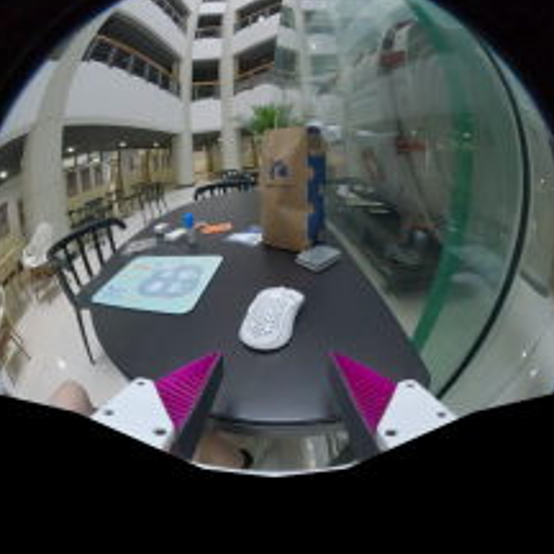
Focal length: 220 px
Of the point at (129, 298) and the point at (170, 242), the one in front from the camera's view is the point at (129, 298).
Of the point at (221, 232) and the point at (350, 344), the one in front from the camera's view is the point at (350, 344).
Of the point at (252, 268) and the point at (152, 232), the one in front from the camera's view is the point at (252, 268).
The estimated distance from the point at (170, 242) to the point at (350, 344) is 554 mm.
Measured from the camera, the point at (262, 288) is 374 mm away.
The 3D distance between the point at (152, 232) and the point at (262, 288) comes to 572 mm.
